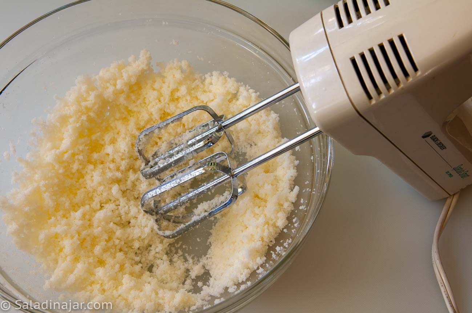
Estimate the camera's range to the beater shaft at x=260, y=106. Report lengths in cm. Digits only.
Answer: 38.1
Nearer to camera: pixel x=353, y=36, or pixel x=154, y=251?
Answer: pixel x=353, y=36
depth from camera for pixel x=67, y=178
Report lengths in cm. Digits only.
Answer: 42.5
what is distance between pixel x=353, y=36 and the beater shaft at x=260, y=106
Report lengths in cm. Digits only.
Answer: 10.5
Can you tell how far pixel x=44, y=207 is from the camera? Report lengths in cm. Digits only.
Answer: 41.2
